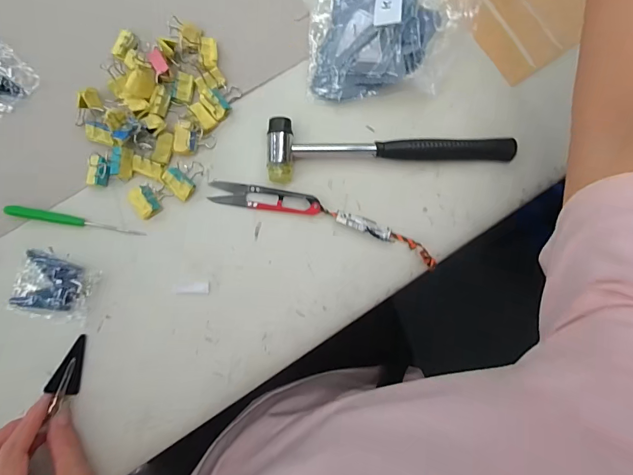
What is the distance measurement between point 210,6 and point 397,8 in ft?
0.616

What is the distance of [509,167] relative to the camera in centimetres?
36.6

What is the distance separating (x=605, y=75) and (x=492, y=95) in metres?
0.119

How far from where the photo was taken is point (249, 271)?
36.0cm

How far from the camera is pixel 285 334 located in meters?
0.361

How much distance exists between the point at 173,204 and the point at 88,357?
0.508ft

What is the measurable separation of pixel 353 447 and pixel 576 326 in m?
0.186

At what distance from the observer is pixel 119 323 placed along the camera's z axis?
14.07 inches

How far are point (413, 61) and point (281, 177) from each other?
0.163m

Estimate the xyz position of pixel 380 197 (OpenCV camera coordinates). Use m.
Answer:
(0.064, -0.041, 0.362)

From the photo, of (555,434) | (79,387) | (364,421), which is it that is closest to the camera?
(555,434)

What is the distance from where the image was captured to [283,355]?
363mm

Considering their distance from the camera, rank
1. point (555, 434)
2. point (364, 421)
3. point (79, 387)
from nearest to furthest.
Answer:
1. point (555, 434)
2. point (364, 421)
3. point (79, 387)

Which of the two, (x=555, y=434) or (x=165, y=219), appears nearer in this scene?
(x=555, y=434)

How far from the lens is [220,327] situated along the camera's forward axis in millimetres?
360

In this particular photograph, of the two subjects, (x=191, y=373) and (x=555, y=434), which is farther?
(x=191, y=373)

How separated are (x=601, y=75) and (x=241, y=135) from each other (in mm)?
297

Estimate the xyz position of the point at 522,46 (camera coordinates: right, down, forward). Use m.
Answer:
(0.213, -0.198, 0.360)

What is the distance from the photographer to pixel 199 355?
1.180 ft

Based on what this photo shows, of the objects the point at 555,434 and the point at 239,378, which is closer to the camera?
the point at 555,434

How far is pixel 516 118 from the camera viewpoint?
36.4cm

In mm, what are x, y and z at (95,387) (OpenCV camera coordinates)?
(-198, 132, 354)

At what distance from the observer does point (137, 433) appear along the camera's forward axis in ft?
1.179
